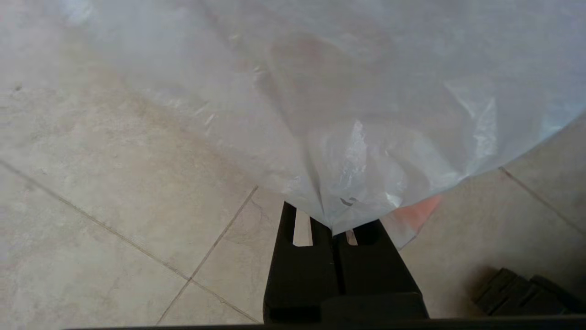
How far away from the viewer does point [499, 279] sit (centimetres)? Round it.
roughly 30 cm
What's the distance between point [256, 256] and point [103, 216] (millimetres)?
roughly 170 mm
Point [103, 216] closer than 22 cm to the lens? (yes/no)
no
